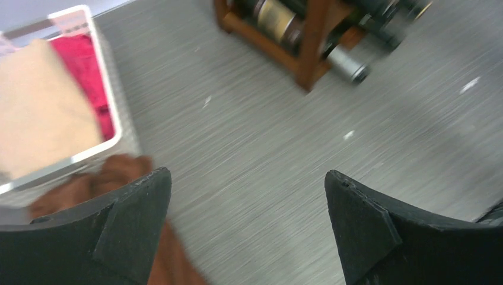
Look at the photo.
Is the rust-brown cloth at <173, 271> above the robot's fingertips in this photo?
no
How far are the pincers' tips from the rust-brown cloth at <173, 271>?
24.4 centimetres
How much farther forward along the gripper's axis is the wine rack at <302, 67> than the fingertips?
26.3 centimetres
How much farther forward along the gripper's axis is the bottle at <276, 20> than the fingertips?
34.8 centimetres
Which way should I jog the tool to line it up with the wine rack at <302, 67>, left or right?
right
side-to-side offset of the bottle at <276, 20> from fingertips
right: 4.5 centimetres
